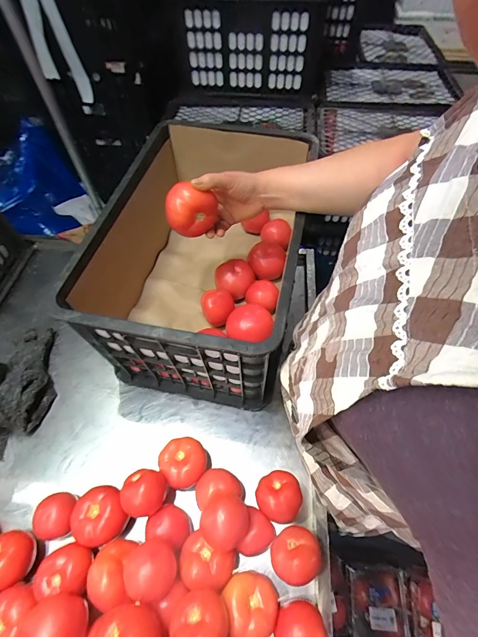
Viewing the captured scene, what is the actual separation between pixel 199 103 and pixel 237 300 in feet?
3.02

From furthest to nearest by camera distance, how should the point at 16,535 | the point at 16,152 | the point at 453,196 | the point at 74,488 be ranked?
the point at 16,152 > the point at 74,488 > the point at 16,535 > the point at 453,196

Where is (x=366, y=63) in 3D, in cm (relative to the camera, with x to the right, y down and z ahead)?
(52.5, -105.1, 132.2)

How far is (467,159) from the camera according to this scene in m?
0.21

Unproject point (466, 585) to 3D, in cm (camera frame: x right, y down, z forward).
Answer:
(11.2, 13.2, 15.8)

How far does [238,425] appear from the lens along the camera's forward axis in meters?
0.60

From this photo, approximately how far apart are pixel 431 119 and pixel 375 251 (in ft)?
3.70

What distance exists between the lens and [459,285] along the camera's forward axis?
0.18 m

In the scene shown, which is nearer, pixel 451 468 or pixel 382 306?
pixel 451 468

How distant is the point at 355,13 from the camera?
1.23 metres

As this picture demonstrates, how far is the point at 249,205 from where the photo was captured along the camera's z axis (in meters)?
0.52

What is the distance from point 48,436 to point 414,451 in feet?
2.12

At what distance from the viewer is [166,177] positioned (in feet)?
2.30

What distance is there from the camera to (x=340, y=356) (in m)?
0.24

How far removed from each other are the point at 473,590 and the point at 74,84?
1856 millimetres

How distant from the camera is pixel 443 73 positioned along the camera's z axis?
1.28 metres

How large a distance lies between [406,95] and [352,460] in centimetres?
138.6

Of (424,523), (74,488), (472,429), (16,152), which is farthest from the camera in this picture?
(16,152)

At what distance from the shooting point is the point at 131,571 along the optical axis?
0.41 m

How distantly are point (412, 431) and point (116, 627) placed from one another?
423 mm

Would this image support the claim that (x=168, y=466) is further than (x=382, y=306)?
Yes

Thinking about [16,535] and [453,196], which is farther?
[16,535]

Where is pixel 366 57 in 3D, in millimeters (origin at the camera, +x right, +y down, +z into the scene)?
(532, -1091, 1340)
